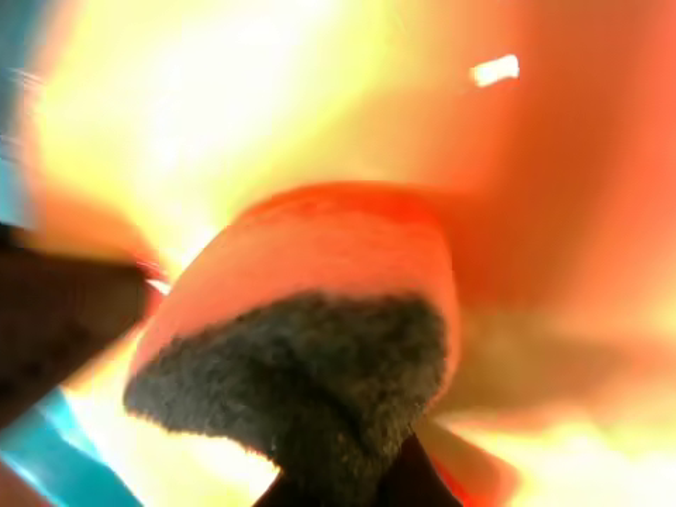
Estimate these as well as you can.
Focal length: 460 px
Depth reading at pixel (328, 251)? (in cm) Number only.
7.2
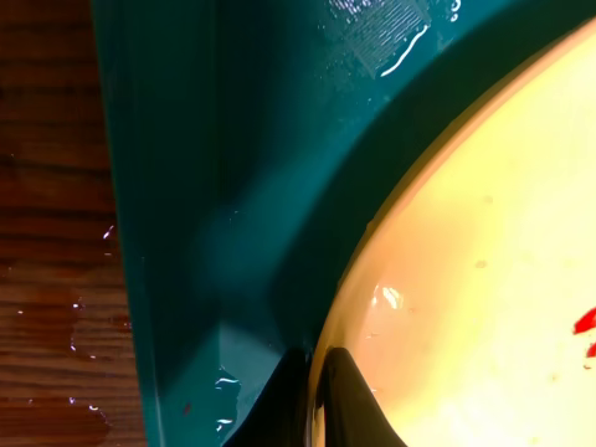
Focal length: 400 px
Depth reading at pixel (168, 137)? (in cm) Number only.
7.5
